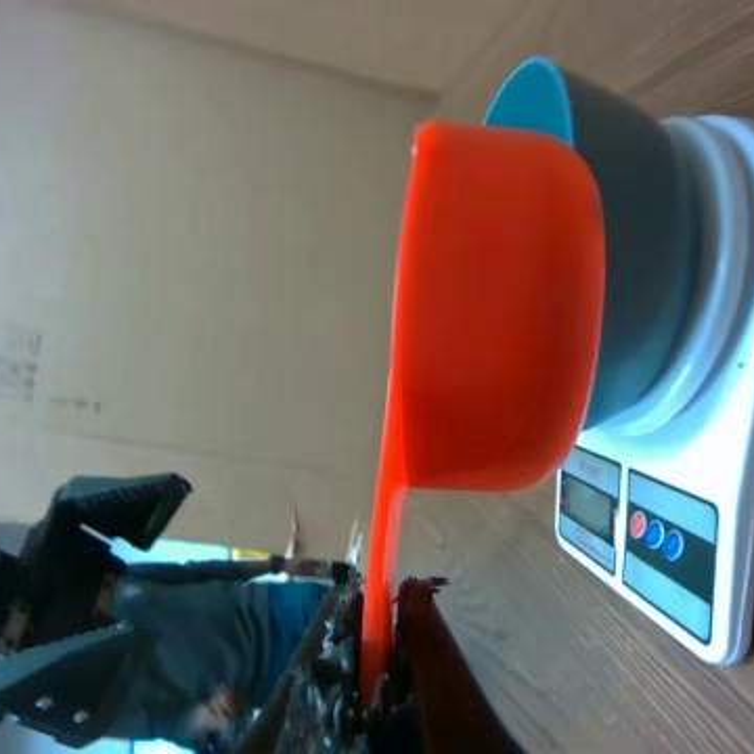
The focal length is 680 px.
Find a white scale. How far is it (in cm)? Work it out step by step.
Location: (664, 472)
Opposite edges: (645, 614), (725, 117)
Size in the image = √((725 - 645)² + (614 - 117)²) = 503 px
True size ≈ 21.4 cm
Distance = focal length · true size / size in the image = 680 · 21.4 / 503 = 28.9 cm
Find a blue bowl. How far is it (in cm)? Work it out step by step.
Location: (641, 344)
Opposite edges: (560, 69), (659, 372)
Size in the image = √((659 - 560)² + (372 - 69)²) = 319 px
True size ≈ 11.7 cm
Distance = focal length · true size / size in the image = 680 · 11.7 / 319 = 24.9 cm
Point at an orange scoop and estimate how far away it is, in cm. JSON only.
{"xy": [501, 250], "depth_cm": 9.4}
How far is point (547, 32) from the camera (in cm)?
58.7
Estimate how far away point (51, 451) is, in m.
1.068
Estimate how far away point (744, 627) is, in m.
0.250
